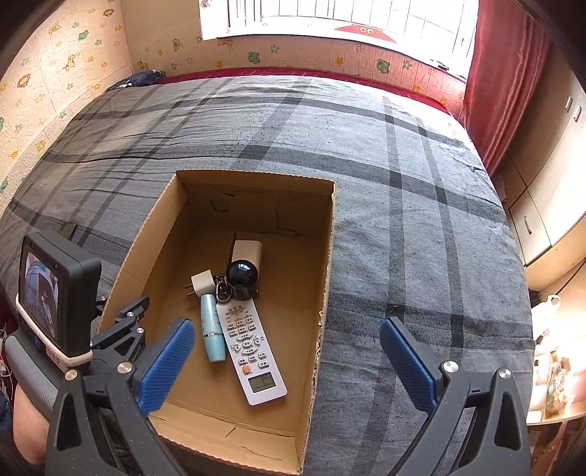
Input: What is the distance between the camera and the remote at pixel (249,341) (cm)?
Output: 24.6 centimeters
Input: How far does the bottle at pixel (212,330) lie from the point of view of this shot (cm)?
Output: 24.9 centimeters
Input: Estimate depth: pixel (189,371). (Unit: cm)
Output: 24.4 centimeters
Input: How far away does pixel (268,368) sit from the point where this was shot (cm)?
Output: 23.5 centimeters
